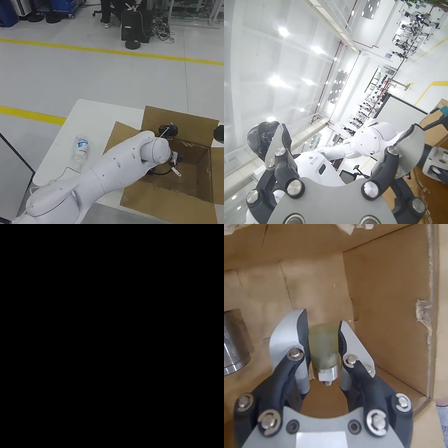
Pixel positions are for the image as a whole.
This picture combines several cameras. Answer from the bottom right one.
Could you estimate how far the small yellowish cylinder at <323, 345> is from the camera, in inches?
4 in

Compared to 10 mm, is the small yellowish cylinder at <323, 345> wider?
Yes

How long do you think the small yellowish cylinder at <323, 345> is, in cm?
5 cm

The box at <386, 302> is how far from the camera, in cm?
21 cm

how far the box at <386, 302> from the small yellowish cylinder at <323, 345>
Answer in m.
0.14 m

